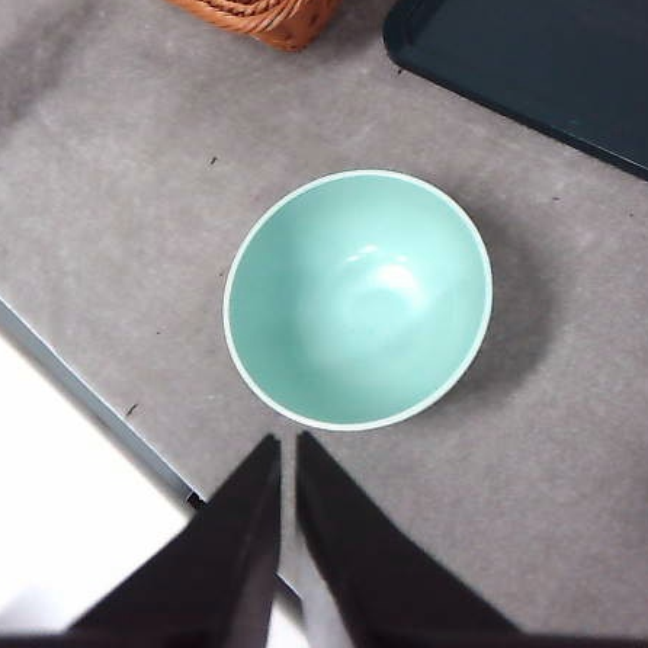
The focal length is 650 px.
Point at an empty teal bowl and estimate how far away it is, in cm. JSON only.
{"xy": [358, 300], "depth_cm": 34.2}
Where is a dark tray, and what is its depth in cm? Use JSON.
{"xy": [593, 53], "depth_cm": 33.8}
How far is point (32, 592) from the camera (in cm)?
35.1
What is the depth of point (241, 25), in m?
0.350
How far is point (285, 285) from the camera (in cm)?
33.9
